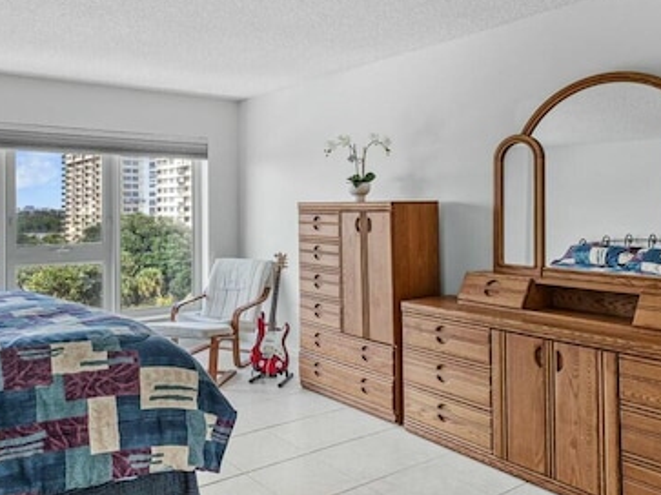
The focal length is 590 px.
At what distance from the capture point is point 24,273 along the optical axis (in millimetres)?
4346

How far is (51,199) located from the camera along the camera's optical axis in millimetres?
4480

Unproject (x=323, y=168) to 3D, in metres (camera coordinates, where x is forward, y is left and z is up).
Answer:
(4.68, 0.08, 0.64)

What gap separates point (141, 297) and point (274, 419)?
2007 mm

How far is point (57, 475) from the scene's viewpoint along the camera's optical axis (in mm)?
1786

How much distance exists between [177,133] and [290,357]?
2.17 meters

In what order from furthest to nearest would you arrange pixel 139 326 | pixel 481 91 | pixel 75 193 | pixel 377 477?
pixel 75 193, pixel 481 91, pixel 377 477, pixel 139 326

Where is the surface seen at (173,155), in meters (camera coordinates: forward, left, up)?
(4.99, 1.39, 0.81)

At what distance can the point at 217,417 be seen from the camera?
2.20m

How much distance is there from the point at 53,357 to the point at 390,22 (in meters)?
2.54

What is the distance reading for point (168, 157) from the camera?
16.3 ft

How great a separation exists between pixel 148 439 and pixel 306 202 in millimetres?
2619

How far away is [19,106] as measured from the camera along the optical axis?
408 cm

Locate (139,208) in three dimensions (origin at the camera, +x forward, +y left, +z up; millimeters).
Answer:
(5004, 1707, 349)

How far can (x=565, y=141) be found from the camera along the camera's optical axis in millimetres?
3239

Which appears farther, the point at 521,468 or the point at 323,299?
the point at 323,299

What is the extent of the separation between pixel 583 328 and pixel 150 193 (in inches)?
143

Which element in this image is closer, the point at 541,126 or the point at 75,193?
the point at 541,126

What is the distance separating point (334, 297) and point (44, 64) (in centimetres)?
260

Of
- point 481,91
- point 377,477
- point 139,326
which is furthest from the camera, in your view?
point 481,91

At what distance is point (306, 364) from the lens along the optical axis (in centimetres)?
426

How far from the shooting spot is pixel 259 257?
17.5 ft
